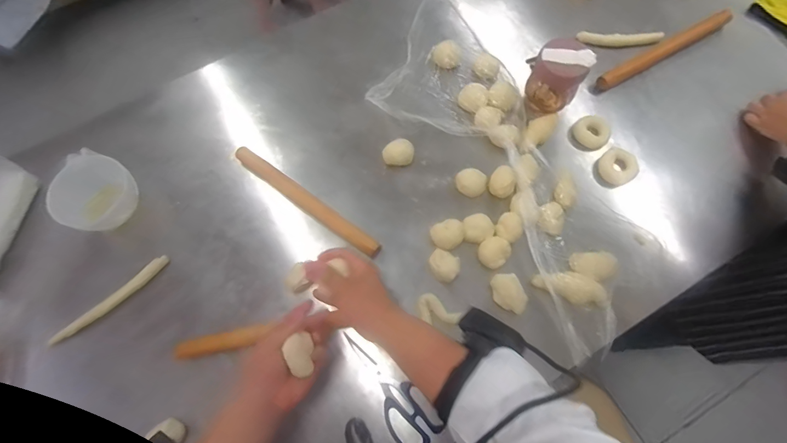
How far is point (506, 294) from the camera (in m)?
0.585
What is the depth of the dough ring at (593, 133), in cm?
68.9
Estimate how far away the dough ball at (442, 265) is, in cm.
62.4
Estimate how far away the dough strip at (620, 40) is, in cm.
75.1
